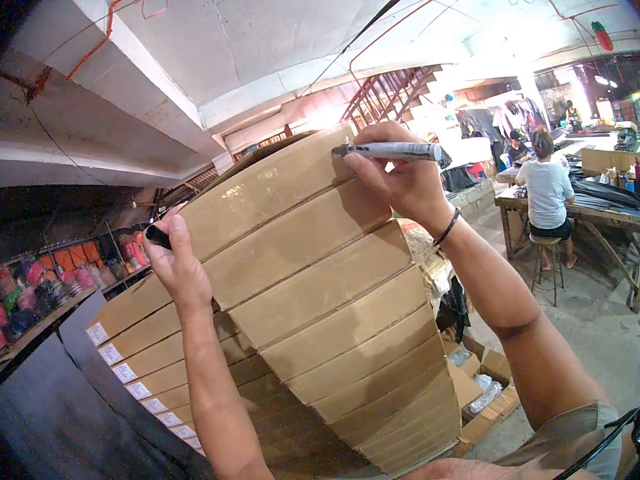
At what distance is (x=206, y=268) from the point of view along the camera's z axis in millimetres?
270

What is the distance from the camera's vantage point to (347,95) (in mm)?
3840

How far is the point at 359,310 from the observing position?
0.305 metres

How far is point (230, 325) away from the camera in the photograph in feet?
0.922

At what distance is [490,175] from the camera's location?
5063 mm

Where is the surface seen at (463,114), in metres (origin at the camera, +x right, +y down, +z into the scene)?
(3.236, -2.871, 4.341)

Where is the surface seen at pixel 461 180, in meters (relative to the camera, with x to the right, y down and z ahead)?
(2.743, -1.175, 4.123)

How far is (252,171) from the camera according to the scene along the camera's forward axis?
25.9 centimetres

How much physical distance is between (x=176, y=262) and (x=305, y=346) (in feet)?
0.625

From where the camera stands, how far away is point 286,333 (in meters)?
0.294

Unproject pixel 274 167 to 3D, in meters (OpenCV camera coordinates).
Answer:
(-0.050, -0.080, 0.261)

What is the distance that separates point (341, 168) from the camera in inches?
10.71

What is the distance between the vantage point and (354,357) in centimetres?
31.6
